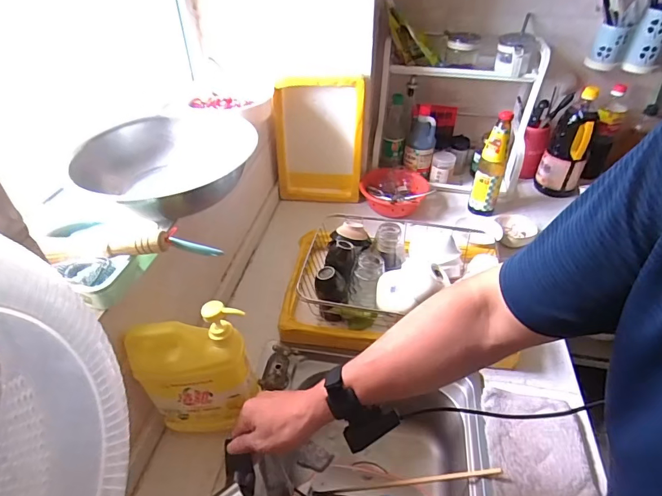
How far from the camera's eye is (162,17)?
37.14 inches

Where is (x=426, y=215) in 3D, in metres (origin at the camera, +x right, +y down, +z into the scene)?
(0.269, -0.093, 1.184)

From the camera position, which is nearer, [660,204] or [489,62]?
[660,204]

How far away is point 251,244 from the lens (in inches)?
41.24

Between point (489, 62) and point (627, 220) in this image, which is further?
point (489, 62)

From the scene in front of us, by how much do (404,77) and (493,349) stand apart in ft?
3.045

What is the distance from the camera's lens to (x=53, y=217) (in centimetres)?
58.3

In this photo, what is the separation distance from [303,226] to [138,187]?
538mm

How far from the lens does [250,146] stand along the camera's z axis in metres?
0.702

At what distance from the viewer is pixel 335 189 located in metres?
1.249

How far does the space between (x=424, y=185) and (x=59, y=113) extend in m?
0.984

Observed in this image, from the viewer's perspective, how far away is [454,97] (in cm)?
130.1

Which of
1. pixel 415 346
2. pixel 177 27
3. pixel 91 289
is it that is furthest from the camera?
pixel 177 27

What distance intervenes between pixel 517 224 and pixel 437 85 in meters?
0.471

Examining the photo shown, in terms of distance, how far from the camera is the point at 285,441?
19.84 inches

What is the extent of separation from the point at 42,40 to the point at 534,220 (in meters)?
1.260

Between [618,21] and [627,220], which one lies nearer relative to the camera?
[627,220]

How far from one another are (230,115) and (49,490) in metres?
0.840

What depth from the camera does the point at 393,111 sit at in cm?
121.9

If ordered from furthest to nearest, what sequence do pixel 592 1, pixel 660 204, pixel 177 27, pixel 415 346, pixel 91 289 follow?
pixel 592 1 → pixel 177 27 → pixel 91 289 → pixel 415 346 → pixel 660 204

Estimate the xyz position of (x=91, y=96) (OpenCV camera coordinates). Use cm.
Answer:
(-60.5, -38.2, 105.6)

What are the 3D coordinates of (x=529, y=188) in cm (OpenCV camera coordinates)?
(61.8, -18.5, 130.2)

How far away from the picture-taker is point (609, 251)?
0.284 m
